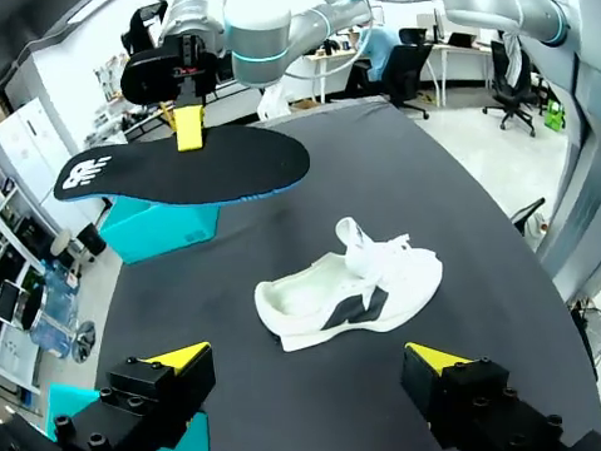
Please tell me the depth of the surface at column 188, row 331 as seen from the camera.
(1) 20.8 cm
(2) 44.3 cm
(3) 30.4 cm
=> 2
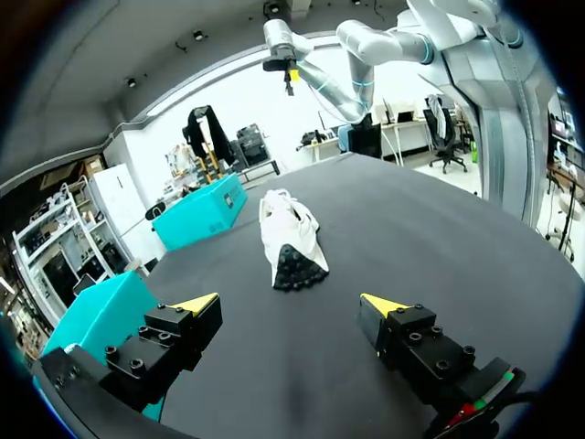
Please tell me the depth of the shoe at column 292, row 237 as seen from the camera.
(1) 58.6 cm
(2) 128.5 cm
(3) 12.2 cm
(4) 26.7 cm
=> 4
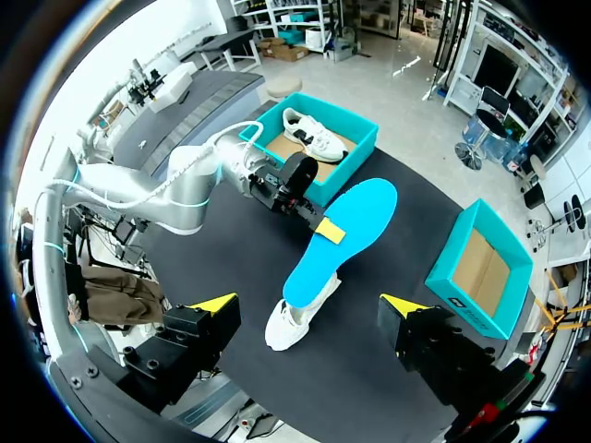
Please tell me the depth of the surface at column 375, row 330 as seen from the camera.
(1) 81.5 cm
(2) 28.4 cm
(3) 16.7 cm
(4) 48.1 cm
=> 4
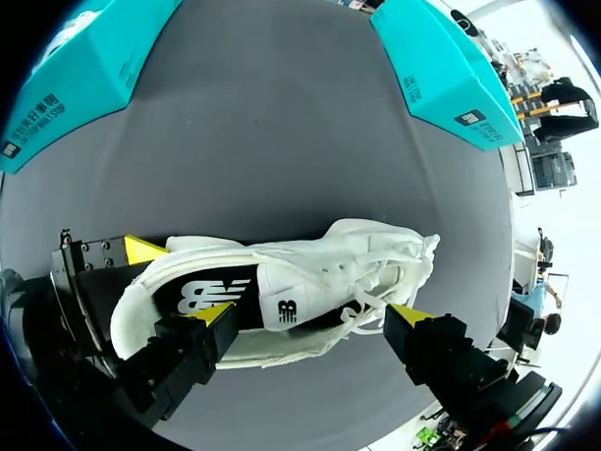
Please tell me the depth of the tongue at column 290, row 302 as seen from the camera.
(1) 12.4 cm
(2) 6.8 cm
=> 1
